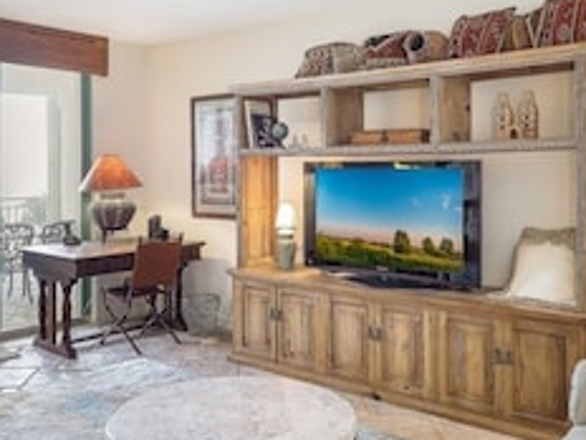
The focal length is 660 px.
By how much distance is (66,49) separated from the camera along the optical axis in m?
5.31

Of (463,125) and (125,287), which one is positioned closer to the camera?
(463,125)

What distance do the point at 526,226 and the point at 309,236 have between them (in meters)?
1.39

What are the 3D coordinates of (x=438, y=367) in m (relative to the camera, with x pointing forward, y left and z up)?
(3.62, -0.78, -0.79)

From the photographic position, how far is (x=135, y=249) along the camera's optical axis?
195 inches

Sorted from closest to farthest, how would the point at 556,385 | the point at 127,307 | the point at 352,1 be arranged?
1. the point at 556,385
2. the point at 352,1
3. the point at 127,307

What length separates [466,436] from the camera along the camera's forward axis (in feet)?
11.0

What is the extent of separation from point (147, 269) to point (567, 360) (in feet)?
9.48

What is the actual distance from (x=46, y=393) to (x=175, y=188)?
233cm

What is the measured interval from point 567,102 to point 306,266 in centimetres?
197

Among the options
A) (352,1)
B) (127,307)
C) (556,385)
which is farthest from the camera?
(127,307)

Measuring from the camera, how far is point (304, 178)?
14.6ft

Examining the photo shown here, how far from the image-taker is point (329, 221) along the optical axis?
4.32 meters

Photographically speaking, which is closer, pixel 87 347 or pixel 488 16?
pixel 488 16

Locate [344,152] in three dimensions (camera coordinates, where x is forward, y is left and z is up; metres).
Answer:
(4.11, -0.32, 0.43)

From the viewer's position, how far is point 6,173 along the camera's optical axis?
205 inches

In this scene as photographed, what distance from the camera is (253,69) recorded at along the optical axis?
5.10 meters

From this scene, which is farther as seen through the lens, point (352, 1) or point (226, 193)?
point (226, 193)

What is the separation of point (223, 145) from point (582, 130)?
3.00 m

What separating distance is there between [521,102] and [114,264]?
301 cm

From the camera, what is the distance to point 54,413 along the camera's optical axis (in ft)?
11.9

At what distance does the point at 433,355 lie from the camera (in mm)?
3639

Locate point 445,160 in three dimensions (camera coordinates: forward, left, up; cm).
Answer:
(390, -91, 36)
